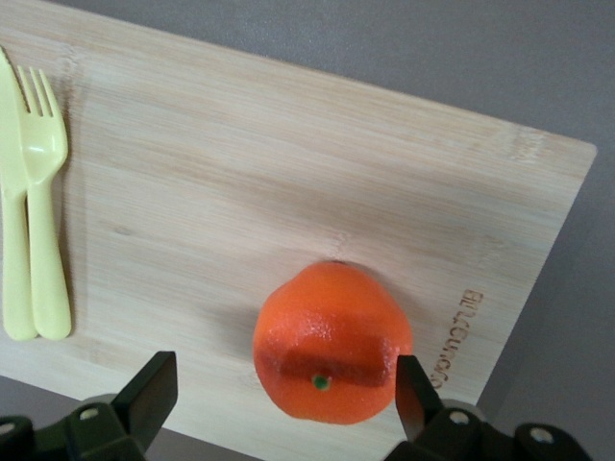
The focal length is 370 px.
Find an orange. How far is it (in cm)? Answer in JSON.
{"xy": [332, 333], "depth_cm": 15.6}
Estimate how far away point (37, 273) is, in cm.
21.7
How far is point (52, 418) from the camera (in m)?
0.268
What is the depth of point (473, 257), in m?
0.192
